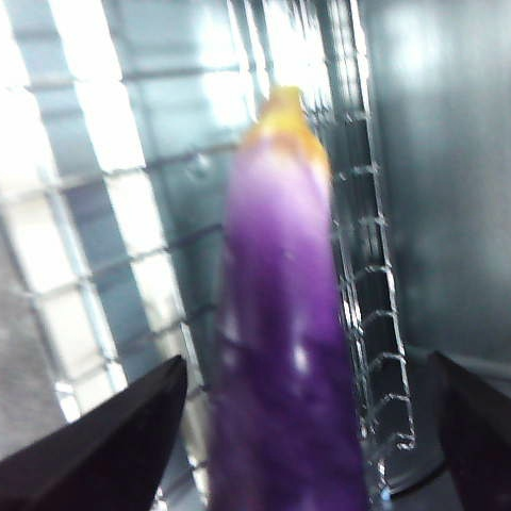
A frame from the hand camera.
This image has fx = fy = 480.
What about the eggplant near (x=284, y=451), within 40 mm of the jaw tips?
Yes

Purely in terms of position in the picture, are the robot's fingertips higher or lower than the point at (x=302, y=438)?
Higher

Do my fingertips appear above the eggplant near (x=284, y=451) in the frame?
Yes

